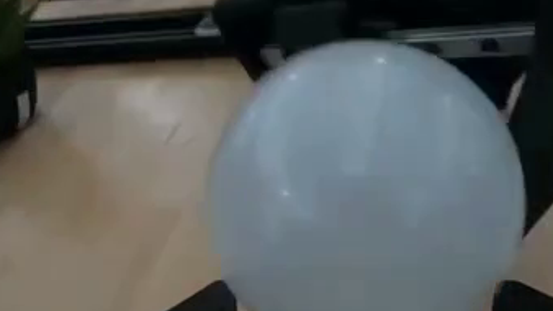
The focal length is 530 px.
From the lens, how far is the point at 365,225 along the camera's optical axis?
7.3cm

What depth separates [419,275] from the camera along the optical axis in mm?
74

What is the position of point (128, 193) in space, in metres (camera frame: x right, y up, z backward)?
(-0.092, -0.025, -0.339)

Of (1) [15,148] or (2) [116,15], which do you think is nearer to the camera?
(1) [15,148]

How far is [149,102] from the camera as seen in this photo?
1.429 feet

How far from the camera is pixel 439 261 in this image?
0.074 metres

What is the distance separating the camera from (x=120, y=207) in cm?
32.9

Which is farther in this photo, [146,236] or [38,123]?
[38,123]

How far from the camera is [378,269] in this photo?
2.89 inches

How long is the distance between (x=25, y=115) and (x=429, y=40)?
1.124 feet

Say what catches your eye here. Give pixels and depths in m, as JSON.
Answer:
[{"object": "white frosted pear-shaped lightbulb", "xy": [365, 195], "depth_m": 0.073}]

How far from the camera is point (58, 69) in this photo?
523mm

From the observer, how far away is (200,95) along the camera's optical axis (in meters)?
0.429

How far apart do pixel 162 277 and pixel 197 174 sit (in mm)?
86

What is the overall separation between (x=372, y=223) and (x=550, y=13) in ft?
0.355

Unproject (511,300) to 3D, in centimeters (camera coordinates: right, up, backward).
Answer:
(4.4, -2.7, -9.4)

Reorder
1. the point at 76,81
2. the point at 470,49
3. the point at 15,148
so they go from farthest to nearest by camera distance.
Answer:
the point at 76,81 → the point at 15,148 → the point at 470,49
